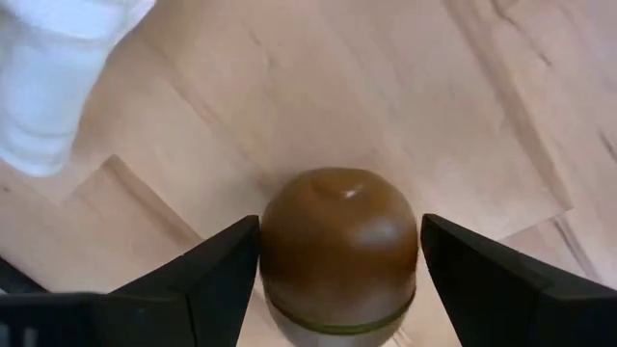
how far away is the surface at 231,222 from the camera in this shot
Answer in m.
Approximately 0.128 meters.

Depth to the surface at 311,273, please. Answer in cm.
Approximately 8.3 centimeters.

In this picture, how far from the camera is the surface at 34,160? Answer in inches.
Approximately 3.9 inches.

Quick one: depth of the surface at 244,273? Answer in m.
Approximately 0.088 meters.

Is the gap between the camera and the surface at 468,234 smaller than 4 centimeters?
No.

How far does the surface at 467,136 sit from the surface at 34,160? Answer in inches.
Approximately 5.6 inches.

